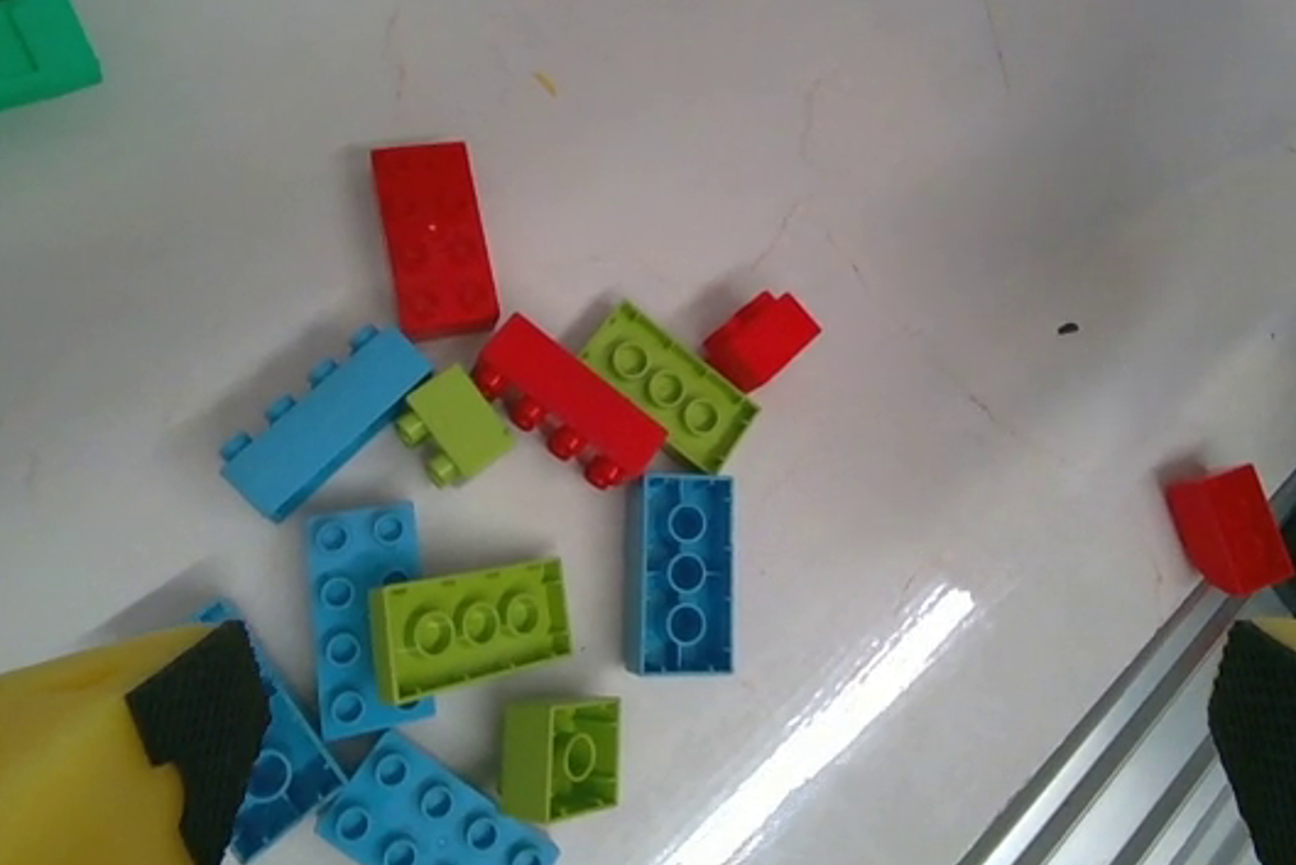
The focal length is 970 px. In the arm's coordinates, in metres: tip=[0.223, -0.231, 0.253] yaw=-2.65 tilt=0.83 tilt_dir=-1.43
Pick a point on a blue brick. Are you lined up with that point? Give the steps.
Blue brick: pixel (317, 430)
Spot straight below the gripper: (485, 644)
Error right in the picture ≈ -0.053 m
Error up in the picture ≈ 0.060 m
Picture right, in the arm's axes = (cos(yaw), sin(yaw)) = (cos(-2.65), sin(-2.65)) = (-0.882, -0.472)
Picture up, in the arm's axes = (-sin(yaw), cos(yaw)) = (0.472, -0.882)
Move = error right · picture right + error up · picture up = -0.053 · (-0.882, -0.472) + 0.060 · (0.472, -0.882) = (0.075, -0.028) m
New position = tip + move = (0.223, -0.231) + (0.075, -0.028) = (0.298, -0.259) m
Distance to move = √(0.075² + (-0.028)²) = 0.080 m
Lined up (within 0.02 m)? 0.080 ≥ 0.02, so no
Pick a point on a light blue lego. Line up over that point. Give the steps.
Light blue lego: pixel (682, 515)
Spot straight below the gripper: (485, 644)
Error right in the picture ≈ 0.064 m
Error up in the picture ≈ 0.041 m
Picture right, in the arm's axes = (cos(yaw), sin(yaw)) = (cos(-2.65), sin(-2.65)) = (-0.882, -0.472)
Picture up, in the arm's axes = (-sin(yaw), cos(yaw)) = (0.472, -0.882)
Move = error right · picture right + error up · picture up = 0.064 · (-0.882, -0.472) + 0.041 · (0.472, -0.882) = (-0.037, -0.066) m
New position = tip + move = (0.223, -0.231) + (-0.037, -0.066) = (0.186, -0.297) m
Distance to move = √((-0.037)² + (-0.066)²) = 0.076 m
Already lined up (within 0.02 m)? 0.076 ≥ 0.02, so no
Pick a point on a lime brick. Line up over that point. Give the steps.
Lime brick: pixel (704, 412)
Spot straight below the gripper: (485, 644)
Error right in the picture ≈ 0.073 m
Error up in the picture ≈ 0.078 m
Picture right, in the arm's axes = (cos(yaw), sin(yaw)) = (cos(-2.65), sin(-2.65)) = (-0.882, -0.472)
Picture up, in the arm's axes = (-sin(yaw), cos(yaw)) = (0.472, -0.882)
Move = error right · picture right + error up · picture up = 0.073 · (-0.882, -0.472) + 0.078 · (0.472, -0.882) = (-0.028, -0.103) m
New position = tip + move = (0.223, -0.231) + (-0.028, -0.103) = (0.195, -0.334) m
Distance to move = √((-0.028)² + (-0.103)²) = 0.107 m
Already lined up (within 0.02 m)? 0.107 ≥ 0.02, so no
